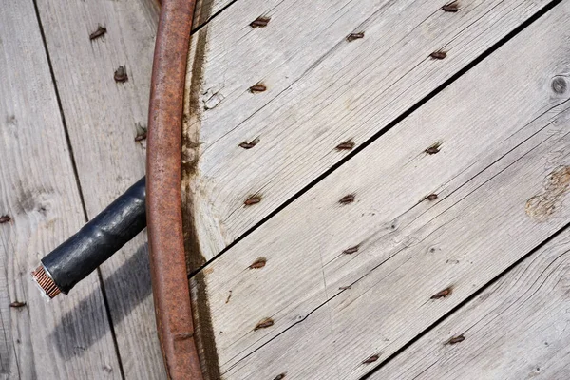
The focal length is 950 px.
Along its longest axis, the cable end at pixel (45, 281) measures 0.031 metres.
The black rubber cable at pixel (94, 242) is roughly 0.037 metres across.
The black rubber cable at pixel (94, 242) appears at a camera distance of 0.875 metres.
